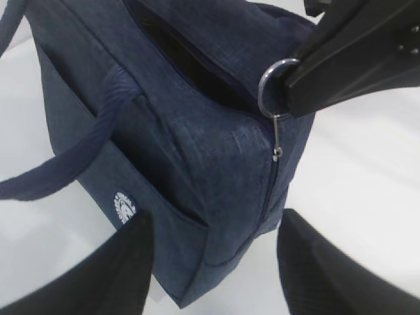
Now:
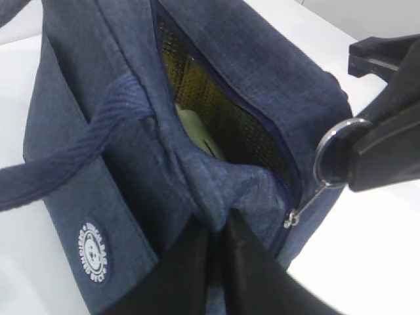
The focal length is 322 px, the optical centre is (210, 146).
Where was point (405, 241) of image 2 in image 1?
[413, 162]
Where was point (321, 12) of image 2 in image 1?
out of view
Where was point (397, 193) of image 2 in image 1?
[403, 119]
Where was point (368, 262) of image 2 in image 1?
[376, 185]
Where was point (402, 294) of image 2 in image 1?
[412, 209]
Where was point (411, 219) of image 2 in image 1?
[418, 140]
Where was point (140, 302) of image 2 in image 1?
on the gripper
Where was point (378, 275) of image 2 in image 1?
[387, 195]
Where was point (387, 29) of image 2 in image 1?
out of view
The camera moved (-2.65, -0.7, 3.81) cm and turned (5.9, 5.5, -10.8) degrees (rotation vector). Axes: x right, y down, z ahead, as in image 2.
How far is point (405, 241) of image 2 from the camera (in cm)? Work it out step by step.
Same point in image 1: (413, 162)
Lens distortion: small
Corrected for the turn = (413, 162) rotated by (-5.9, -5.5, 10.8) degrees = (366, 227)
Shift in x = 366 - 405 = -39 px
Pixels from centre = 366 - 210 = 156 px
Depth = (focal length * move right - pixels from centre * move ahead) / shift = (322 * (-2.65) - 156 * 3.81) / (-39) = (-853.3 - 594.36) / (-39) = -1447.66 / (-39) = 37.1 cm
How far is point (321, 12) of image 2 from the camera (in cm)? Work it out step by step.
Same point in image 1: out of view, so can't triangulate
Depth by eye ~ 73.0 cm
